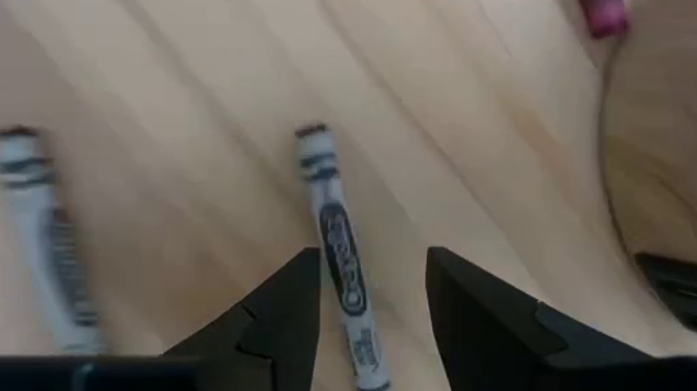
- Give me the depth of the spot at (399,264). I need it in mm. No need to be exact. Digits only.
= 123
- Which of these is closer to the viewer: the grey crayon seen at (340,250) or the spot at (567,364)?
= spot at (567,364)
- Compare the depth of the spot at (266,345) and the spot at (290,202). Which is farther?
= spot at (290,202)
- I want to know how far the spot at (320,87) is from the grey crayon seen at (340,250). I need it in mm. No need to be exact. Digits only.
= 43
